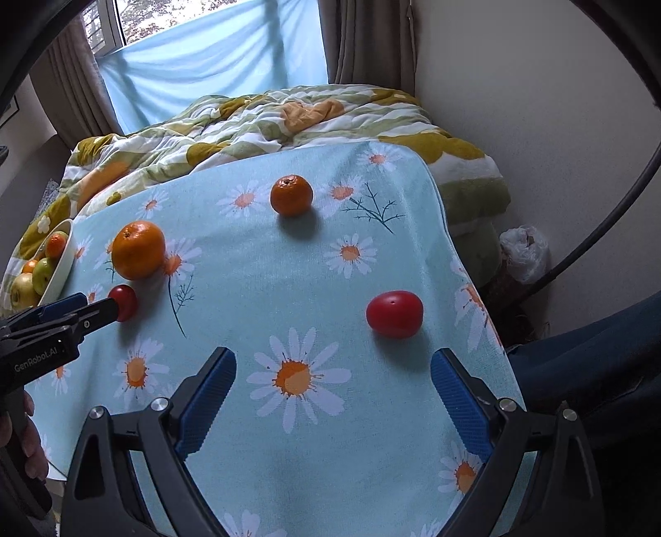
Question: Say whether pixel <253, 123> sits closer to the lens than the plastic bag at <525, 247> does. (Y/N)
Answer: N

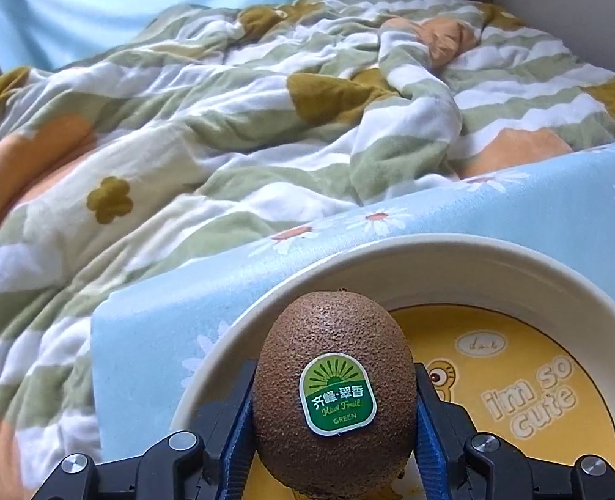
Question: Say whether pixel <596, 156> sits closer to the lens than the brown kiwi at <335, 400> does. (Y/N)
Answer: N

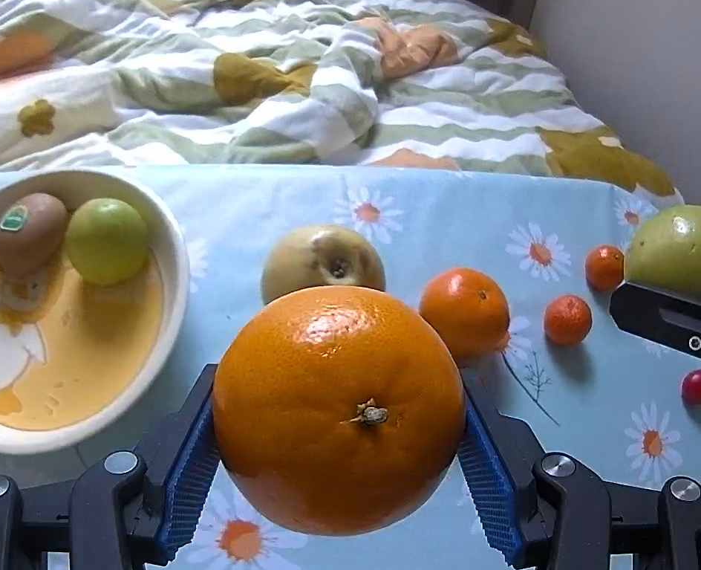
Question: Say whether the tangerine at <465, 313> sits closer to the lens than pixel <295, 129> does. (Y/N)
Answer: Y

